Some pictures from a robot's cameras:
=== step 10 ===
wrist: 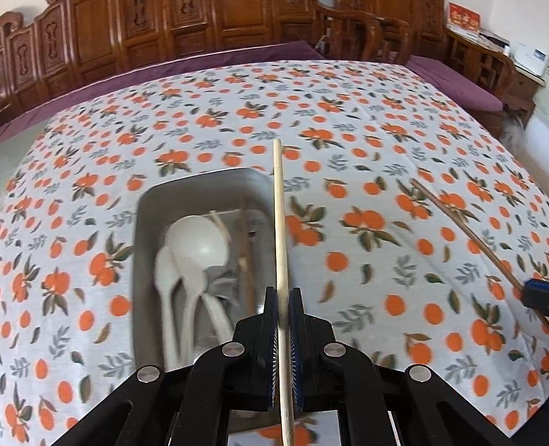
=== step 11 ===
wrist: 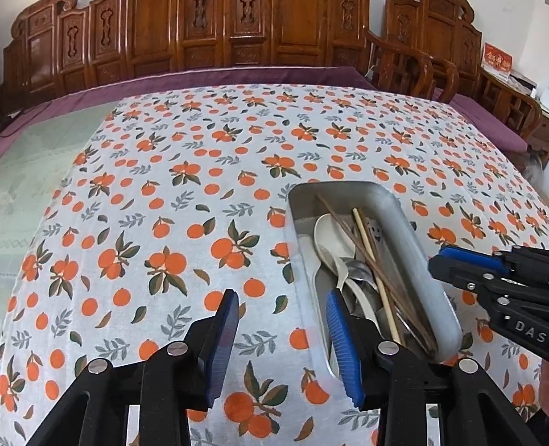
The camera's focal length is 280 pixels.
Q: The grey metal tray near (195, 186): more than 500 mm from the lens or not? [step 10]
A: no
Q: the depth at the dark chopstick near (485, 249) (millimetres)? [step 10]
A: The camera is 251 mm from the dark chopstick near (485, 249).
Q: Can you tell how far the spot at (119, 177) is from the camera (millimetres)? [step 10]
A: Its depth is about 329 mm.
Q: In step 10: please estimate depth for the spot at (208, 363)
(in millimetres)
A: Maybe 72 mm.
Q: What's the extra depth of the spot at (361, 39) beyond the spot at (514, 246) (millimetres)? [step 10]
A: That's about 478 mm.
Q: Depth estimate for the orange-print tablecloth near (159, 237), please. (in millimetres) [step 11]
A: The camera is 300 mm from the orange-print tablecloth near (159, 237).
